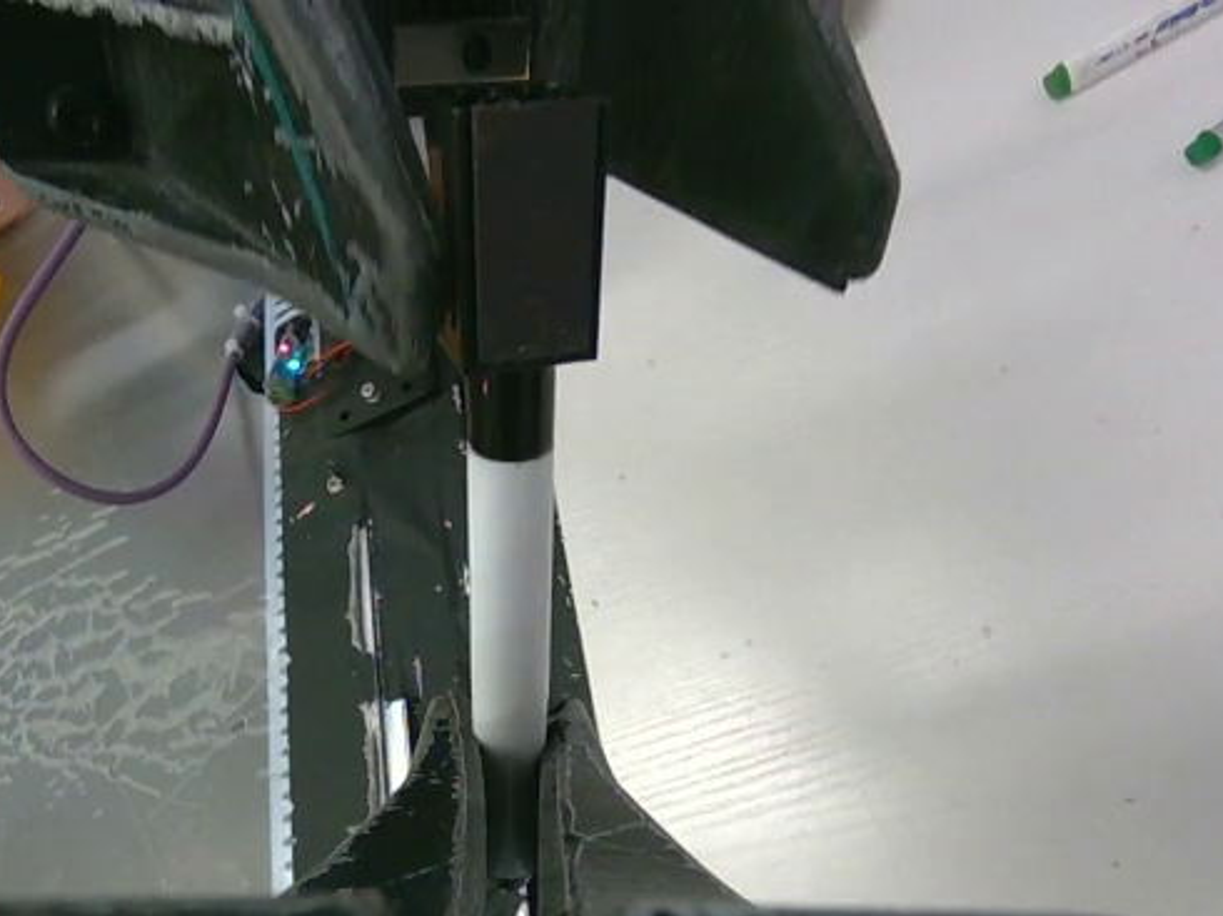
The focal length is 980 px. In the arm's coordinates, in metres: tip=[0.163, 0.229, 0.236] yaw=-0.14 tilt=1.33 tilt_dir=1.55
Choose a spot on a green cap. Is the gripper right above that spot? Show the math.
Green cap: pixel (1211, 143)
Where the gripper would land: (820, 887)
Gap right in the picture ~ 0.178 m
Gap up in the picture ~ 0.252 m
Picture right, in the arm's axes = (cos(yaw), sin(yaw)) = (cos(-0.14), sin(-0.14)) = (0.990, -0.140)
Picture up, in the arm's axes = (-sin(yaw), cos(yaw)) = (0.140, 0.990)
Move = gap right * picture right + gap up * picture up = 0.178 * (0.990, -0.140) + 0.252 * (0.140, 0.990) = (0.211, 0.225) m
Goal = tip + move = (0.163, 0.229) + (0.211, 0.225) = (0.374, 0.454) m
Length of the move = sqrt(0.211**2 + 0.225**2) = 0.308 m
Lined up (within 0.02 m)? 0.308 >= 0.02, so no
